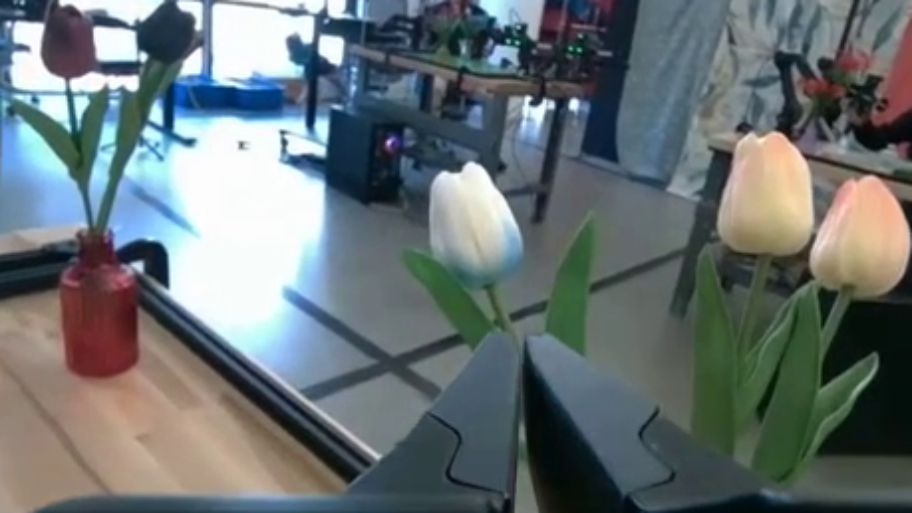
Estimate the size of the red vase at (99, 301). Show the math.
Physical span ≈ 12.7 cm
Endpoints: (99, 233), (99, 376)
Span in pixels = 376 - 233 = 143 px
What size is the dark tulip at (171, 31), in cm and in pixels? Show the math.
Physical span ≈ 4.3 cm
Endpoints: (149, 54), (190, 14)
Span in pixels = √((190 - 149)² + (54 - 14)²) = 57 px
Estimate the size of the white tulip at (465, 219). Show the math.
Physical span ≈ 4.3 cm
Endpoints: (443, 174), (496, 281)
Span in pixels = √((496 - 443)² + (281 - 174)²) = 119 px
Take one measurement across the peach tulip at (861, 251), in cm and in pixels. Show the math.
Physical span ≈ 4.4 cm
Endpoints: (849, 288), (883, 185)
Span in pixels = √((883 - 849)² + (288 - 185)²) = 108 px
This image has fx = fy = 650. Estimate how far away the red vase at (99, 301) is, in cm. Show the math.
Depth = focal length × physical span / span in pixels = 650 × 12.7 / 143 = 57.7 cm
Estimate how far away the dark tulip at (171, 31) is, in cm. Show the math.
Depth = focal length × physical span / span in pixels = 650 × 4.3 / 57 = 49.0 cm
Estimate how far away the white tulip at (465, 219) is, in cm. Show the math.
Depth = focal length × physical span / span in pixels = 650 × 4.3 / 119 = 23.5 cm
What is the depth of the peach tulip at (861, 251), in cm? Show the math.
Depth = focal length × physical span / span in pixels = 650 × 4.4 / 108 = 26.5 cm
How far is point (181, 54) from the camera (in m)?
0.477
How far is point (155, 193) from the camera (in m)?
3.389
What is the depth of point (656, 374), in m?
2.404
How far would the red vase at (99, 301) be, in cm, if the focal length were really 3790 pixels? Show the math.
Depth = focal length × physical span / span in pixels = 3790 × 12.7 / 143 = 336.6 cm
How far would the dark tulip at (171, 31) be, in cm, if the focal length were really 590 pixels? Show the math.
Depth = focal length × physical span / span in pixels = 590 × 4.3 / 57 = 44.5 cm
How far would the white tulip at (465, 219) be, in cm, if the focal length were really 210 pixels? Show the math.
Depth = focal length × physical span / span in pixels = 210 × 4.3 / 119 = 7.6 cm
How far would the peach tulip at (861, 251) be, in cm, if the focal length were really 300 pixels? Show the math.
Depth = focal length × physical span / span in pixels = 300 × 4.4 / 108 = 12.2 cm
